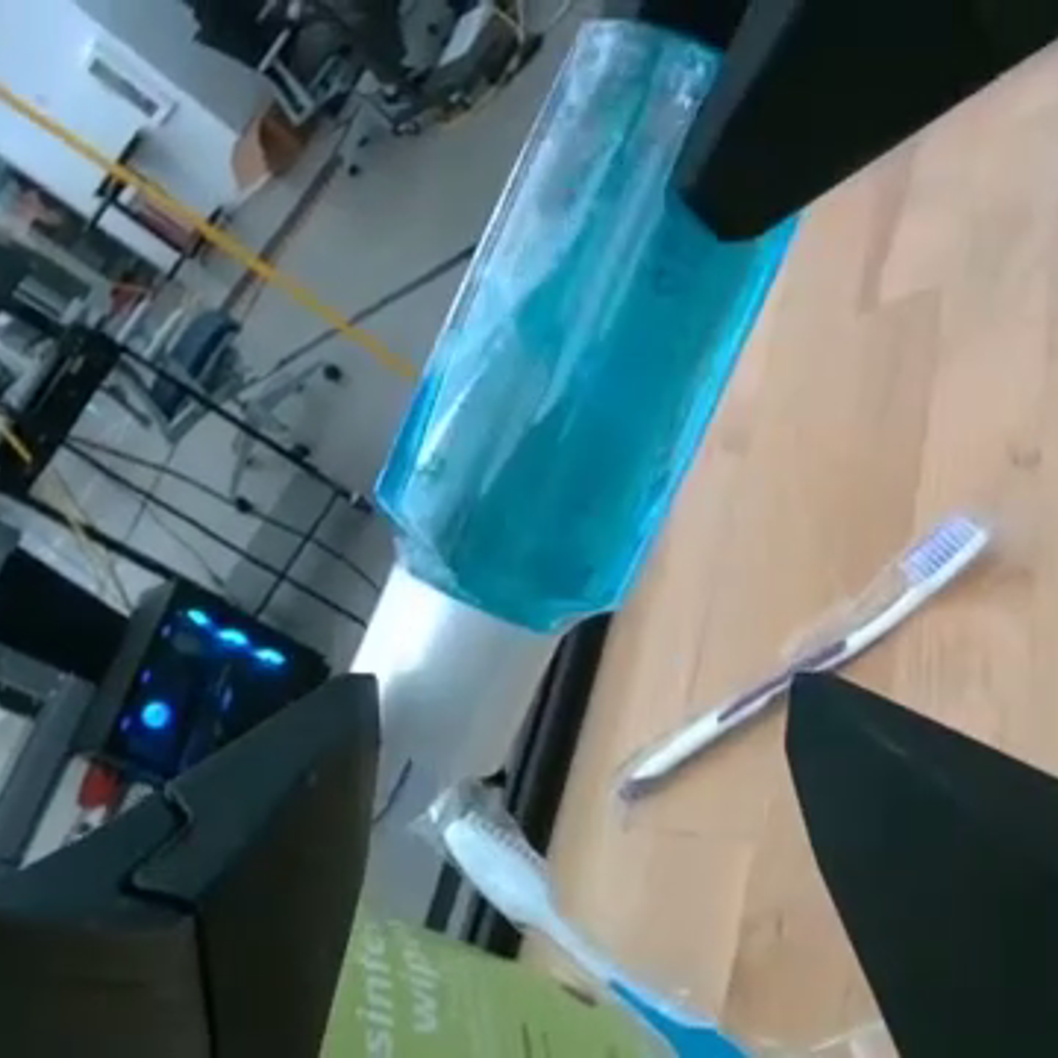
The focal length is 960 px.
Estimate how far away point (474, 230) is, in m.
3.505
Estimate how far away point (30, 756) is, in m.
2.424
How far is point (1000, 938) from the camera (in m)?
0.069
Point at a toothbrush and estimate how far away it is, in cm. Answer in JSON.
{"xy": [941, 553], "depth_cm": 35.0}
